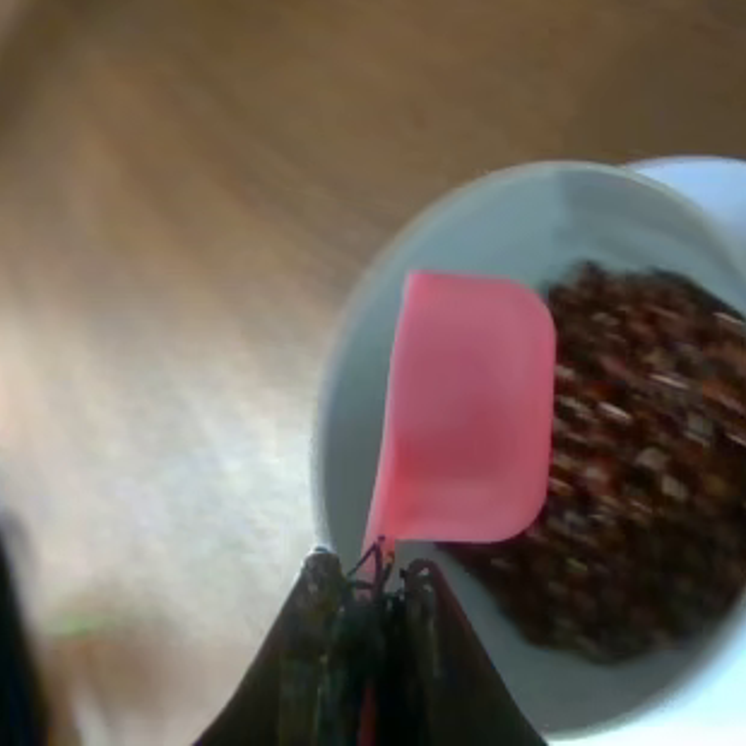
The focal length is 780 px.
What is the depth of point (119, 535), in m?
0.43
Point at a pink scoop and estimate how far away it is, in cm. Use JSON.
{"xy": [460, 482], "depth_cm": 10.2}
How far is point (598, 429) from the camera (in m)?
0.19
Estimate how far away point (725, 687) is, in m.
0.17
